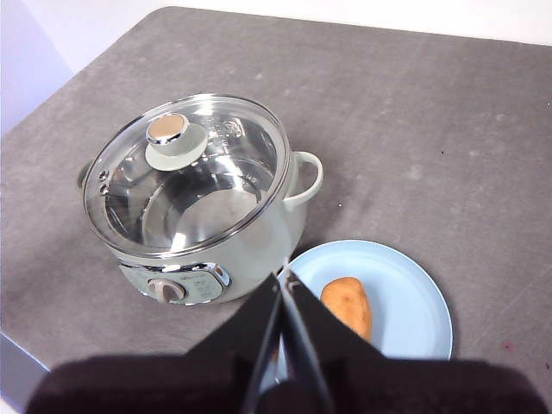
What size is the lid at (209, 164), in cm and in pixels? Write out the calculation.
True size ≈ 23.7 cm
Opposite edges: (88, 217), (283, 133)
Size in pixels = √((283 - 88)² + (217 - 133)²) = 212 px
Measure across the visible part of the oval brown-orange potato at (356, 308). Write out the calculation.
True size ≈ 5.8 cm
Opposite edges: (330, 282), (371, 323)
Size in pixels = √((371 - 330)² + (323 - 282)²) = 58 px
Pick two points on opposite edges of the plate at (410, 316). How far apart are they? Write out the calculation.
True size ≈ 17.4 cm
Opposite edges: (325, 244), (450, 352)
Size in pixels = √((450 - 325)² + (352 - 244)²) = 165 px
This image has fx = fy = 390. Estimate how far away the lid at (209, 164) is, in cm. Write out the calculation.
Depth = focal length × true size / size in pixels = 390 × 23.7 / 212 = 43.6 cm
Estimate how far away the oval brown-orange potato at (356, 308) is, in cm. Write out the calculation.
Depth = focal length × true size / size in pixels = 390 × 5.8 / 58 = 39.0 cm
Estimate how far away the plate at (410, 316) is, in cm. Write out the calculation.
Depth = focal length × true size / size in pixels = 390 × 17.4 / 165 = 41.1 cm
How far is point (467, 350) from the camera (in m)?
0.40
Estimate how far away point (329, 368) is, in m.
0.07
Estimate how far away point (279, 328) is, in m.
0.11
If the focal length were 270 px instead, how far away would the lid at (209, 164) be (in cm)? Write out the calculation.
Depth = focal length × true size / size in pixels = 270 × 23.7 / 212 = 30.2 cm
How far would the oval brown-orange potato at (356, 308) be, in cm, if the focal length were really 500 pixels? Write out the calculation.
Depth = focal length × true size / size in pixels = 500 × 5.8 / 58 = 50.0 cm
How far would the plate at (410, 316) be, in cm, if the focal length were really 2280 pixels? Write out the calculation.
Depth = focal length × true size / size in pixels = 2280 × 17.4 / 165 = 240.4 cm
